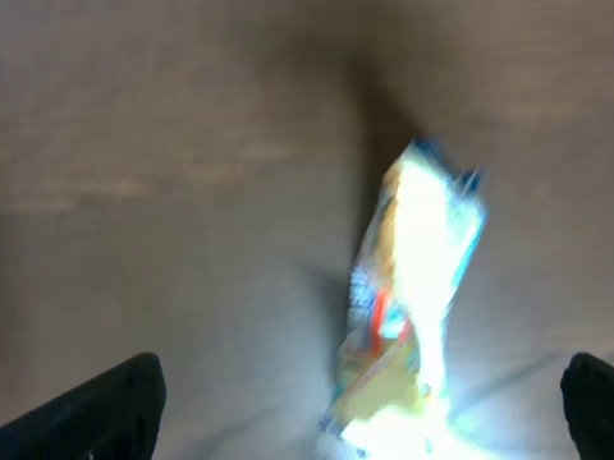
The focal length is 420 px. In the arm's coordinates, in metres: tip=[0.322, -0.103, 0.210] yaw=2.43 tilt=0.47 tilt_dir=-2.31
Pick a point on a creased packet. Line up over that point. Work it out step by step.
Creased packet: at (386, 417)
Going straight down, the gripper lands at: (353, 278)
Gap right in the image ~ 0.018 m
Gap up in the image ~ -0.067 m
Image right, in the arm's axes = (cos(yaw), sin(yaw)) = (cos(2.43), sin(2.43)) = (-0.757, 0.653)
Image up, in the arm's axes = (-sin(yaw), cos(yaw)) = (-0.653, -0.757)
Move = gap right * image right + gap up * image up = 0.018 * (-0.757, 0.653) + (-0.067) * (-0.653, -0.757) = (0.030, 0.062) m
Target = tip + move = (0.322, -0.103) + (0.030, 0.062) = (0.352, -0.041) m
Length of the move = sqrt(0.030**2 + 0.062**2) = 0.069 m
Lined up already (within 0.02 m)? 0.069 >= 0.02, so no
